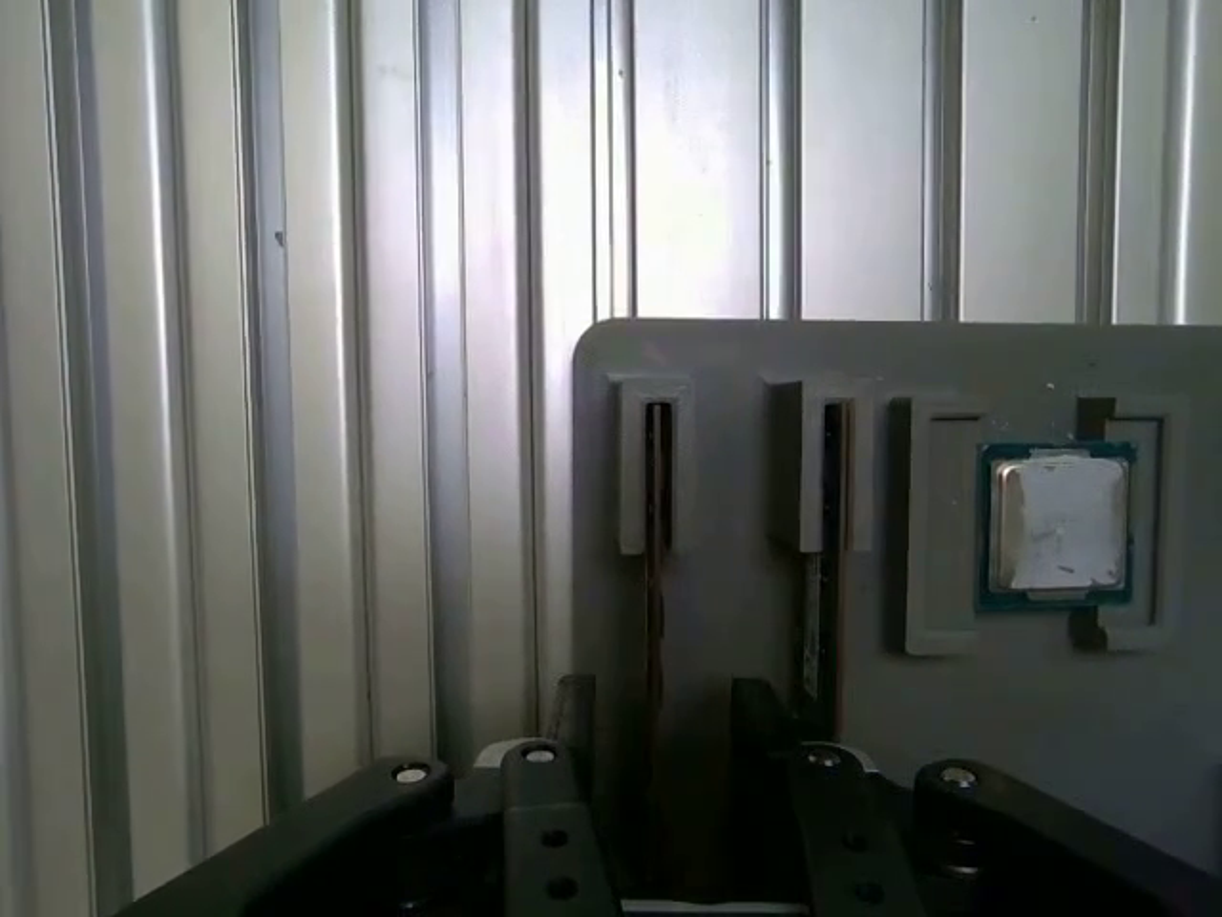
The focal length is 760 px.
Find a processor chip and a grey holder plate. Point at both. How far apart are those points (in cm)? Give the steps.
Processor chip: at (1054, 526), depth ≈ 16.4 cm
Grey holder plate: at (745, 402), depth ≈ 16.8 cm
Offset in the image plane ≈ 7.3 cm
Depth offset = 16.8 - 16.4 = 0.4 cm
Straight-line distance = √(offset in the image plane² + depth offset²) = √(7.3² + 0.4²) = 7.3 cm
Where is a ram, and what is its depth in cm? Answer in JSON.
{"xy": [653, 518], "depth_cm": 15.0}
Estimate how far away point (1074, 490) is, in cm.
16.4
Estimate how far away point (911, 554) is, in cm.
16.5
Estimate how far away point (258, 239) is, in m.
0.17
